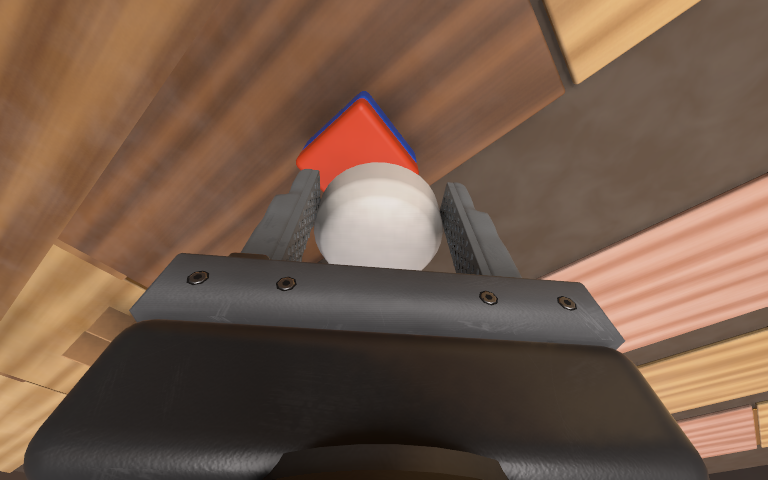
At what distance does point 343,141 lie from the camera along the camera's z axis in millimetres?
237

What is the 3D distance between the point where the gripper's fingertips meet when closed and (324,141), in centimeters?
10.4

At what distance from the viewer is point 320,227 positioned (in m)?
0.147

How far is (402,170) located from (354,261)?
0.054 metres

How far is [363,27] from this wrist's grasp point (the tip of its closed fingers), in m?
0.157

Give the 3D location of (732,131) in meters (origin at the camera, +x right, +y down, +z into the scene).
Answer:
(0.338, -0.105, 0.284)

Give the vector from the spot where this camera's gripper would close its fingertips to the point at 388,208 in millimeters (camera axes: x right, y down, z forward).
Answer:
(3, 12, -26)

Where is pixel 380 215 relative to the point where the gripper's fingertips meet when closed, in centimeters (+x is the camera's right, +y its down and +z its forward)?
(-0.1, 1.5, -2.4)

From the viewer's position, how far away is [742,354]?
0.505 metres

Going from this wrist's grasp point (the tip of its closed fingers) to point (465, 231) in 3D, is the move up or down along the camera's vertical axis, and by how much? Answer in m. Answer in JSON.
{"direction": "down", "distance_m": 0.023}

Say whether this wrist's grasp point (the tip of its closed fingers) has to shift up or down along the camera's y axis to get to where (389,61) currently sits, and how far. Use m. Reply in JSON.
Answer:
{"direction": "up", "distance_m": 0.123}

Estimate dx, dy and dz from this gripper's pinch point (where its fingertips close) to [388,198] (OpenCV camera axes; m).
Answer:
(0.003, 0.007, -0.027)

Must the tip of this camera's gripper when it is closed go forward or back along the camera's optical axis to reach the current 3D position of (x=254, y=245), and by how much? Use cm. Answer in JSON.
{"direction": "back", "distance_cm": 6.2}

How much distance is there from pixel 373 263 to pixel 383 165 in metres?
0.052

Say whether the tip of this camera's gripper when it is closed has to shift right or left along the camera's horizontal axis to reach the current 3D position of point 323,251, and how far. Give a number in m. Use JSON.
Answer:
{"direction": "left", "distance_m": 0.031}

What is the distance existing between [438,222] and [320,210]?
6.0 centimetres

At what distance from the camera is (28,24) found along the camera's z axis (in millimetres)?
230

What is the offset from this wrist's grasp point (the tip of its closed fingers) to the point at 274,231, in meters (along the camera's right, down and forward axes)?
(-0.039, 0.023, -0.055)

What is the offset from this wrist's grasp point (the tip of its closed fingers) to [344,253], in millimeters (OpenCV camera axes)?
(-20, 33, -8)

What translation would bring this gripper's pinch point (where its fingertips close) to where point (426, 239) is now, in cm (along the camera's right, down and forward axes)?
(2.2, 2.6, -1.4)
